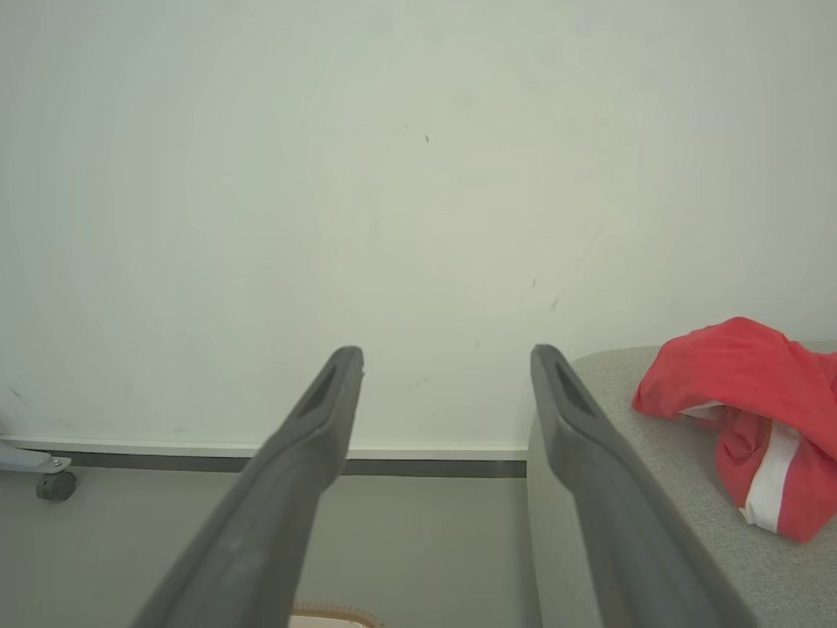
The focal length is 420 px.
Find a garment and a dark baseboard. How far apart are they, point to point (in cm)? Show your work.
Garment: at (785, 398), depth ≈ 25.8 cm
Dark baseboard: at (118, 460), depth ≈ 84.3 cm
Difference across the image ≈ 92.1 cm
Depth difference = 84.3 - 25.8 = 58.5 cm
Distance = √(difference across the image² + depth difference²) = √(92.1² + 58.5²) = 109.1 cm
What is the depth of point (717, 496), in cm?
29.6
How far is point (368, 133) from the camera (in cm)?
57.3
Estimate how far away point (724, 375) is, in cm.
28.0
